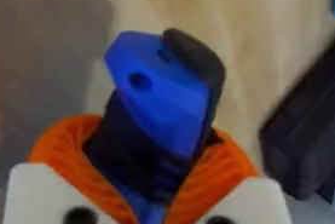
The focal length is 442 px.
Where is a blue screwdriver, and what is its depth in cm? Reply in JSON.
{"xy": [159, 113], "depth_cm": 15.3}
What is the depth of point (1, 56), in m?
0.17
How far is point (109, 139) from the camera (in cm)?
16.4
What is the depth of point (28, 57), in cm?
18.2
